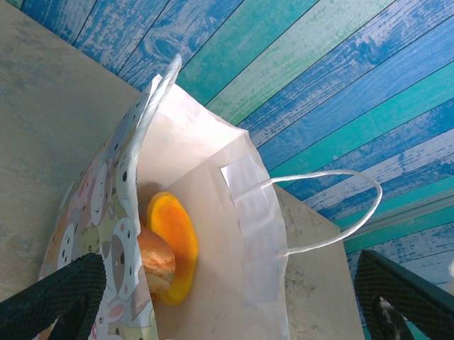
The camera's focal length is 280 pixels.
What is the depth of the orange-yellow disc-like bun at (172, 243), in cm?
31.8
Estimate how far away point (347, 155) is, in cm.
76.1
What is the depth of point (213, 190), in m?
0.326
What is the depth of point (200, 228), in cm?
32.8
